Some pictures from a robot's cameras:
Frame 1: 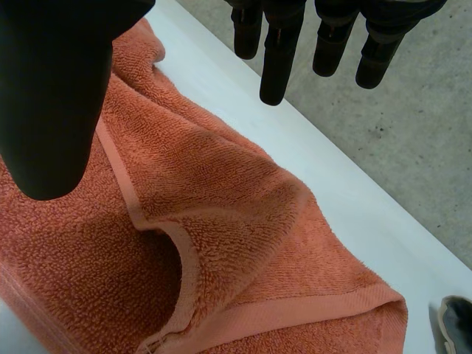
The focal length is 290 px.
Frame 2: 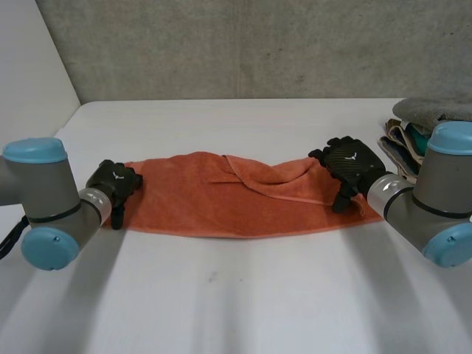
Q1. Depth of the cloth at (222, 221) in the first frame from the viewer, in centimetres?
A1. around 13.5 cm

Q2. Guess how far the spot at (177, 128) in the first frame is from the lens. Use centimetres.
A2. around 20.1 cm

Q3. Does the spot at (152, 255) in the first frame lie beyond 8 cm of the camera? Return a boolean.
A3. true

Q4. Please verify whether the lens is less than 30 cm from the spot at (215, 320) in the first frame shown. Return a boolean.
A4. true

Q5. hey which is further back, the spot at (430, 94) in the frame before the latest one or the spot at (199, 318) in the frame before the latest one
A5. the spot at (430, 94) in the frame before the latest one

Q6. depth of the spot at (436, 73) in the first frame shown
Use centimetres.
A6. around 47.2 cm

